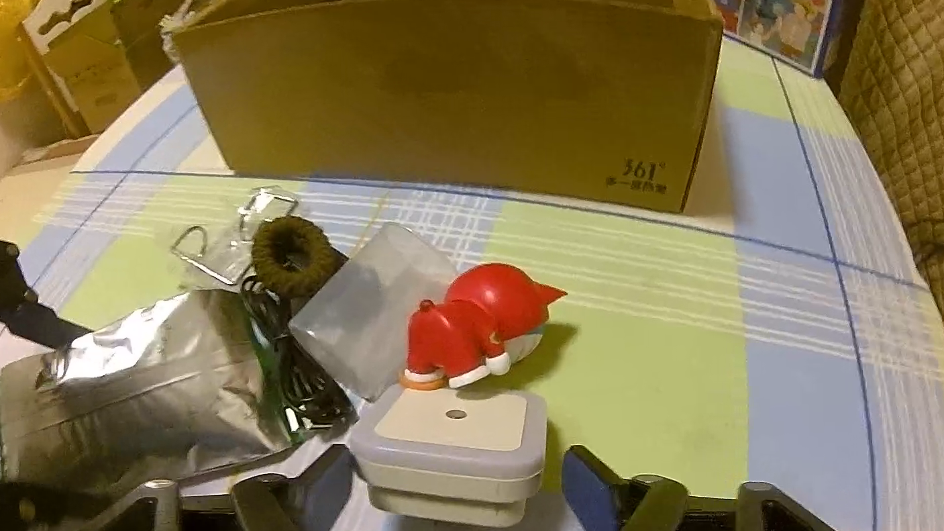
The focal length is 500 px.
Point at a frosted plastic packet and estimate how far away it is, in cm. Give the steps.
Location: (372, 307)
Opposite edges: (326, 370), (440, 250)
Size in the image = √((440 - 326)² + (370 - 250)²) = 166 px
True size ≈ 8.0 cm
Distance from the camera = focal length · true size / size in the image = 500 · 8.0 / 166 = 24.1 cm
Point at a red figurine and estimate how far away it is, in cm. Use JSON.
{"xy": [478, 333], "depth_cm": 19.2}
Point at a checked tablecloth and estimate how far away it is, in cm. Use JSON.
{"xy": [794, 340], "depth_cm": 22.6}
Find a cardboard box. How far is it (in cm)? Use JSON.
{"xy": [459, 71], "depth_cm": 24.4}
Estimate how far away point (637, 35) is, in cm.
19.9
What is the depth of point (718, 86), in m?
0.381
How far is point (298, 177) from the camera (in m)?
0.343
